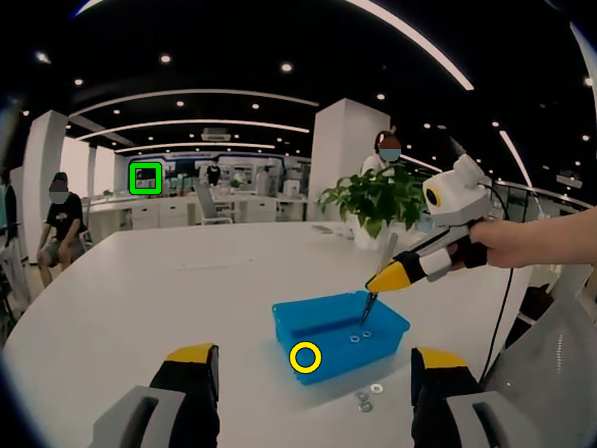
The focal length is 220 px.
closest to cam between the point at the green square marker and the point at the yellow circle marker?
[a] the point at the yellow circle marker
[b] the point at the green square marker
a

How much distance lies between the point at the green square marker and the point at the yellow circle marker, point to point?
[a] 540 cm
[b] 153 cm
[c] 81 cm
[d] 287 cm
a

